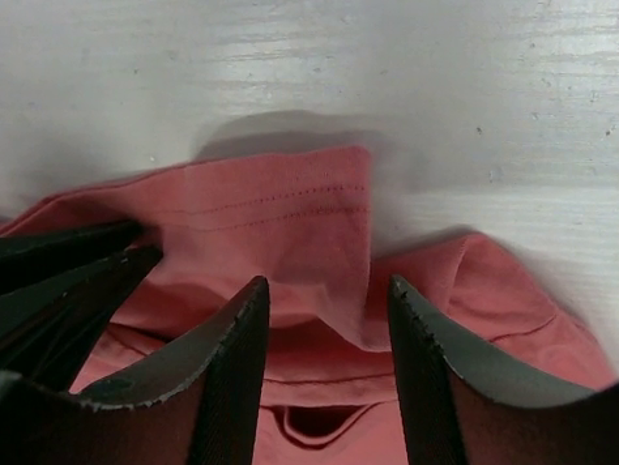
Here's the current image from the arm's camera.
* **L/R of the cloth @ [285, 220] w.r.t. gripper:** Left
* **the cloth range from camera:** 16.4 cm
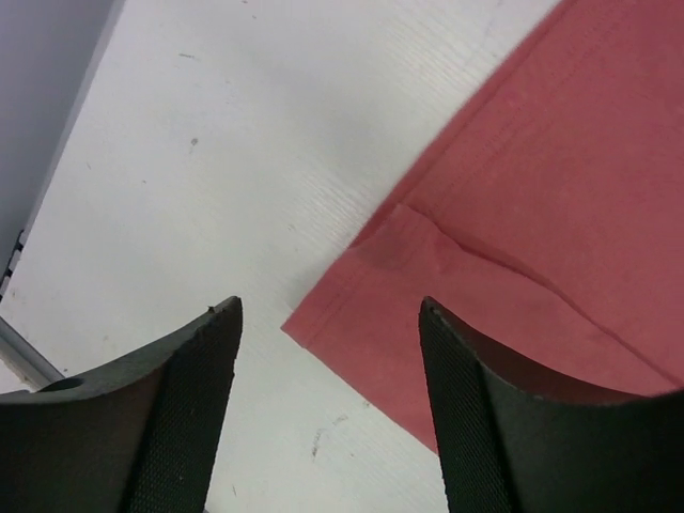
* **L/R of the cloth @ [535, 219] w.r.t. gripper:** Right
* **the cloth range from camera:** 20.8 cm
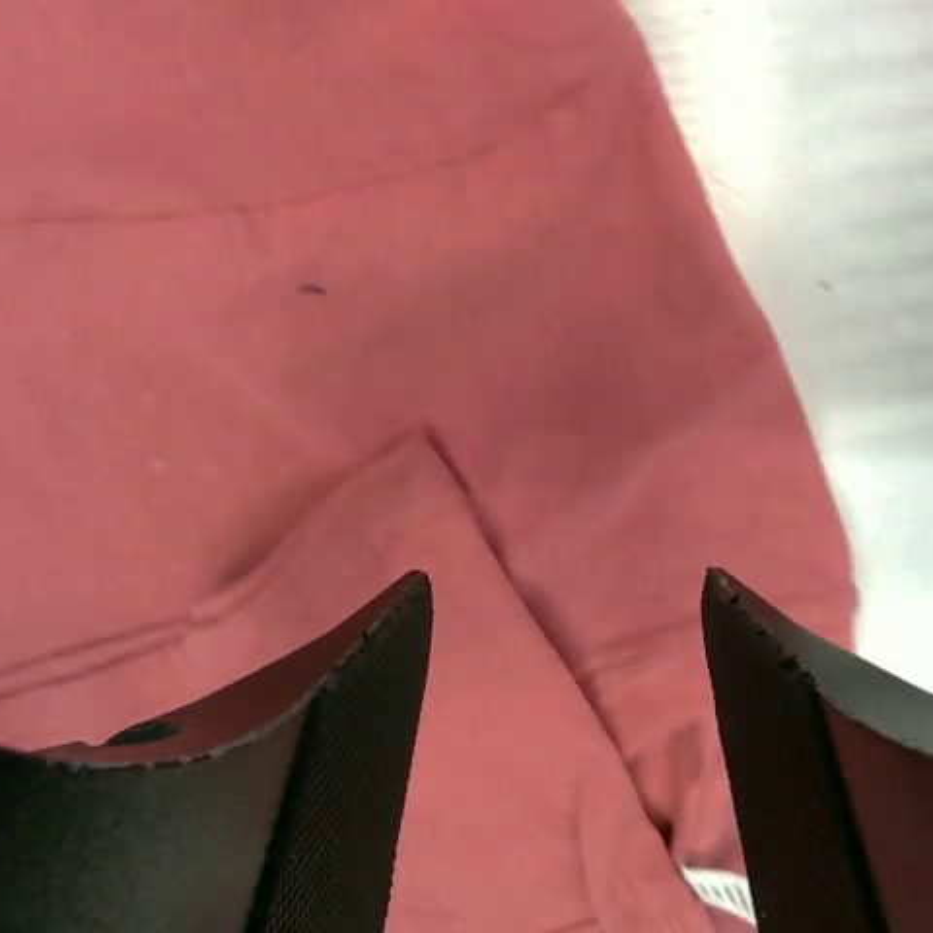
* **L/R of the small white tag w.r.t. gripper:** Right
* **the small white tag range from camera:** 22.5 cm
